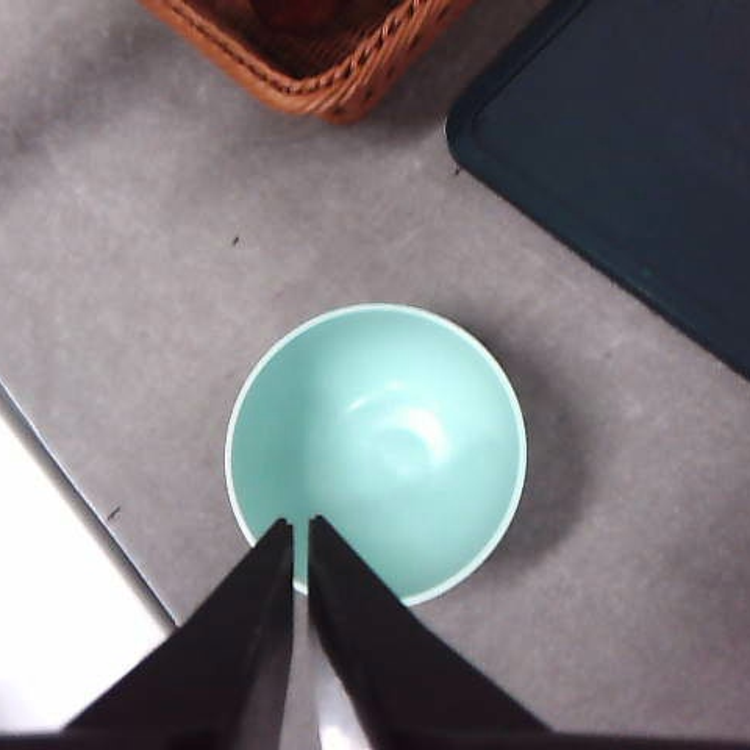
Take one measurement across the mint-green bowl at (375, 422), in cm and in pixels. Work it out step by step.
True size: about 12.5 cm
Edges: (229, 433), (523, 469)
Size in pixels = sqrt((523 - 229)^2 + (469 - 433)^2) = 296 px
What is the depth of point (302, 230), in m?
0.377
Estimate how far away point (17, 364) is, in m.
0.407
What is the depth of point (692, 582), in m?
0.279
